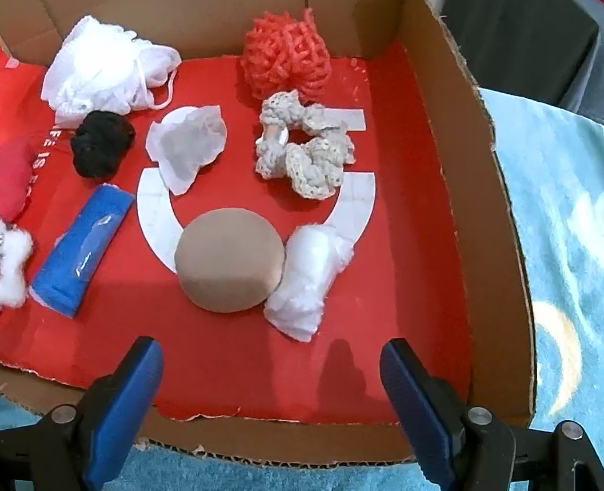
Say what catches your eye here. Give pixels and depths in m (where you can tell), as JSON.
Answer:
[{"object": "white wad", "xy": [307, 280], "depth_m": 0.146}, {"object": "beige scrunchie", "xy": [307, 151], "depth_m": 0.174}, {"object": "blue fluffy cloth", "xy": [575, 286]}]

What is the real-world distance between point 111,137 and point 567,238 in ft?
0.971

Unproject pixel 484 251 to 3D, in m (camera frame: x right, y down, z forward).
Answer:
(0.069, 0.002, 0.120)

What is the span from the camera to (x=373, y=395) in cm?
14.3

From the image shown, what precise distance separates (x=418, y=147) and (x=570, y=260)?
0.413 ft

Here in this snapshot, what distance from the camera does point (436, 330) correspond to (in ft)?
0.484

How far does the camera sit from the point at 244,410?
0.139m

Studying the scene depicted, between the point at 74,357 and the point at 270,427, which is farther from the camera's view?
the point at 74,357

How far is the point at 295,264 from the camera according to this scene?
0.500ft

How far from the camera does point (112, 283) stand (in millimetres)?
167

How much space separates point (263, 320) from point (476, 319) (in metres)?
0.093

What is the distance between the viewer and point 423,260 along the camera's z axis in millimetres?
165

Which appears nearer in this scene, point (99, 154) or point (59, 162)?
point (99, 154)

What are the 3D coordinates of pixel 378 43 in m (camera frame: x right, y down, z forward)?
(0.062, -0.154, 0.235)

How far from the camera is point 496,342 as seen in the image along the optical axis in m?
0.104

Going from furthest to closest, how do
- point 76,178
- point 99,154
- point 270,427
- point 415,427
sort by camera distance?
point 76,178 → point 99,154 → point 270,427 → point 415,427

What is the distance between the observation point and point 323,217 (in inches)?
7.33

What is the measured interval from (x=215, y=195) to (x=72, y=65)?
133 millimetres
